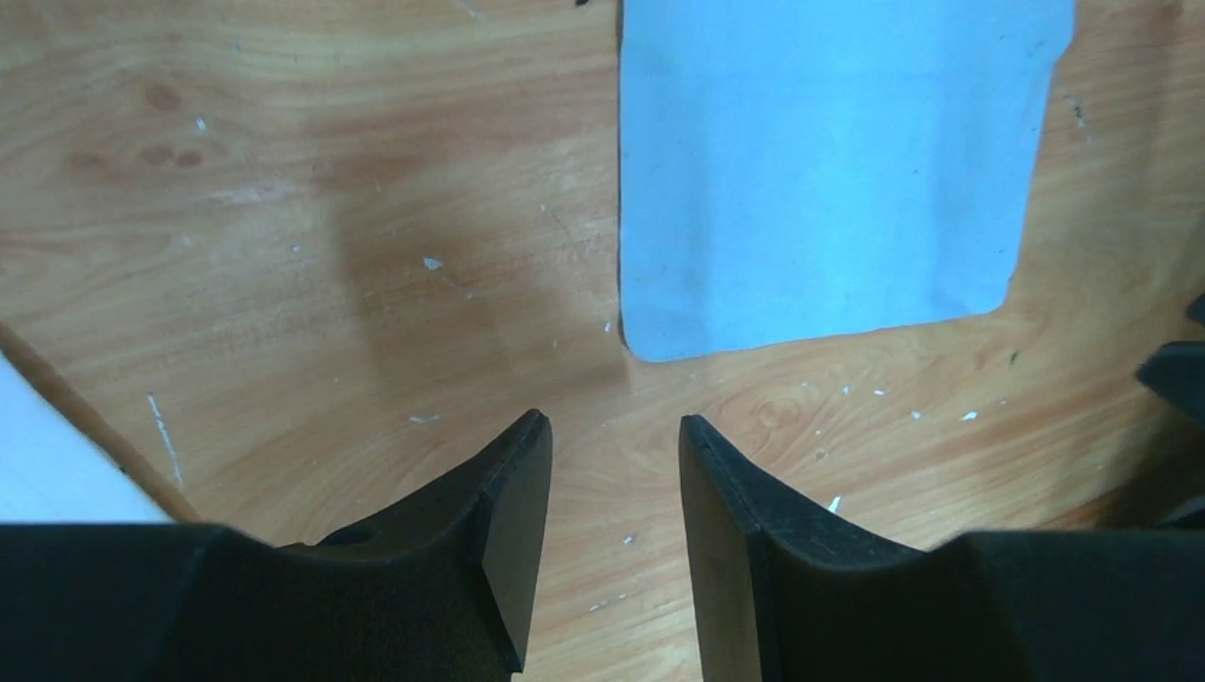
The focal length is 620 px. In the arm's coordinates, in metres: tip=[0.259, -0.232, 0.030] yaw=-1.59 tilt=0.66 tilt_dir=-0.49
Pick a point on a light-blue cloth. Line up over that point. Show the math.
Light-blue cloth: pixel (830, 120)
Going straight down, the gripper lands at: (587, 395)
Offset right in the picture ≈ 0.066 m
Offset up in the picture ≈ 0.073 m
Picture right, in the arm's axes = (cos(yaw), sin(yaw)) = (cos(-1.59), sin(-1.59)) = (-0.019, -1.000)
Picture up, in the arm's axes = (-sin(yaw), cos(yaw)) = (1.000, -0.019)
Move = offset right · picture right + offset up · picture up = 0.066 · (-0.019, -1.000) + 0.073 · (1.000, -0.019) = (0.072, -0.067) m
Goal = tip + move = (0.259, -0.232) + (0.072, -0.067) = (0.331, -0.299) m
Distance to move = √(0.072² + (-0.067)²) = 0.098 m
Lined up to begin with (within 0.02 m)? 0.098 ≥ 0.02, so no
